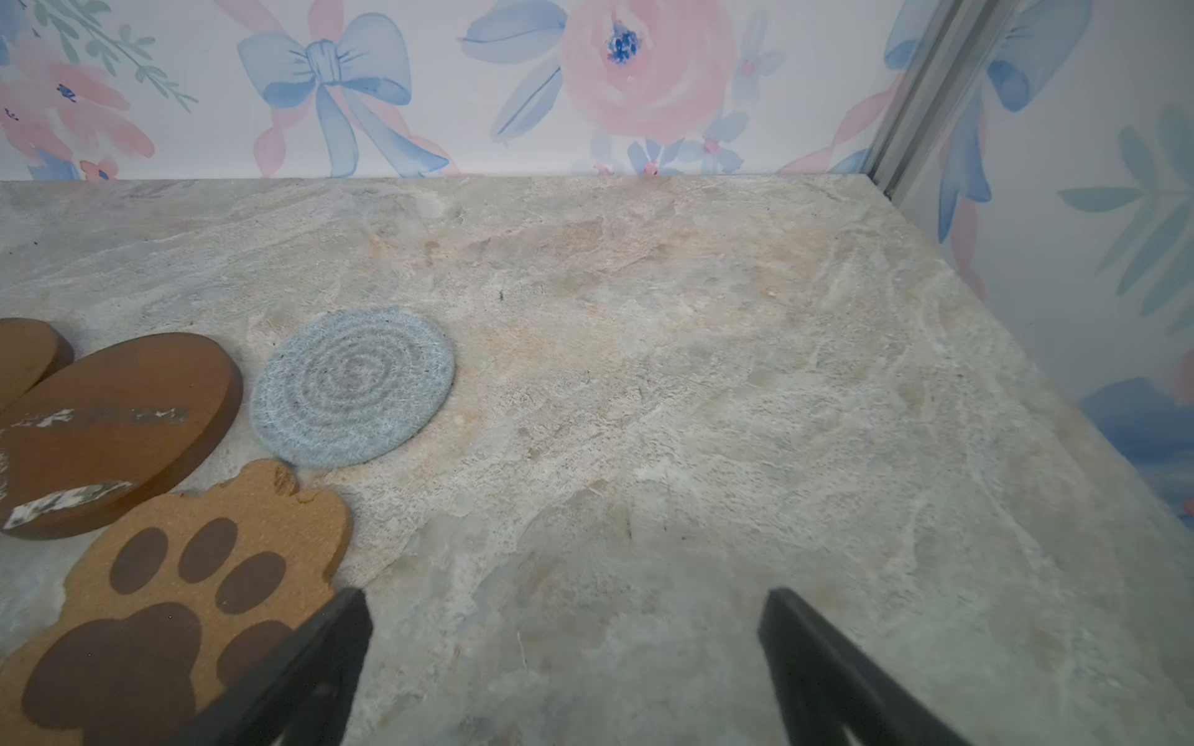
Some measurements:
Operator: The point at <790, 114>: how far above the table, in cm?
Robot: 3.2 centimeters.
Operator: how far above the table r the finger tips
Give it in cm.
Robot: 7.2 centimeters.
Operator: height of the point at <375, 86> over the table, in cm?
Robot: 5.6 centimeters.
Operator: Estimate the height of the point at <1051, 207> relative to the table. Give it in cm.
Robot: 3.1 centimeters.
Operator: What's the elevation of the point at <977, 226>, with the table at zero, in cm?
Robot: 0.0 centimeters.
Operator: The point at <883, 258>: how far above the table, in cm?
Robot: 0.0 centimeters.
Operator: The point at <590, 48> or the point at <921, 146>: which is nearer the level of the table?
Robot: The point at <921, 146>.
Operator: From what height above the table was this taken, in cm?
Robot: 17.6 centimeters.
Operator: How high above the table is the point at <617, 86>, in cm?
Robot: 5.4 centimeters.
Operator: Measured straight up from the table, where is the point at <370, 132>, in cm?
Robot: 2.1 centimeters.
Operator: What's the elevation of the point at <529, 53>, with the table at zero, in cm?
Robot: 7.6 centimeters.
